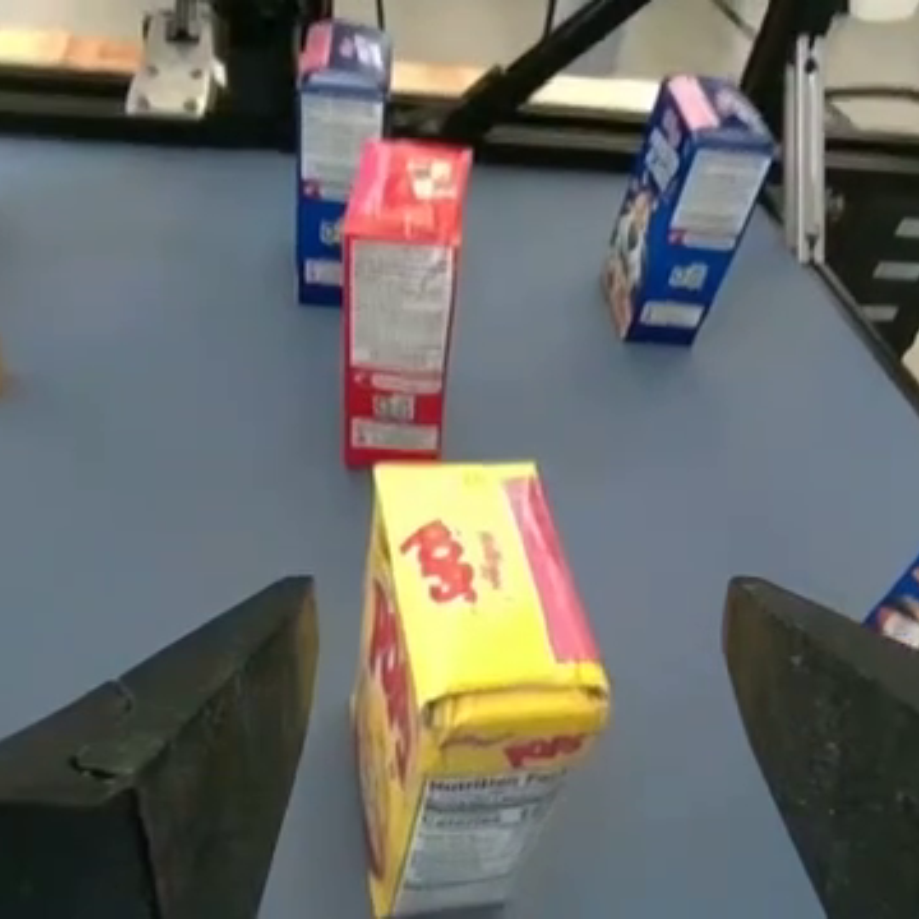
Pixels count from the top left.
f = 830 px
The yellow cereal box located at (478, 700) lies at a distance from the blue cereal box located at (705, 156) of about 31.3cm.
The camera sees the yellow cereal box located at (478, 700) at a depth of 16.2cm.
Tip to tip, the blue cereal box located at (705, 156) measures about 13.3cm.
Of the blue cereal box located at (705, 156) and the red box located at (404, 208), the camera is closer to the red box.
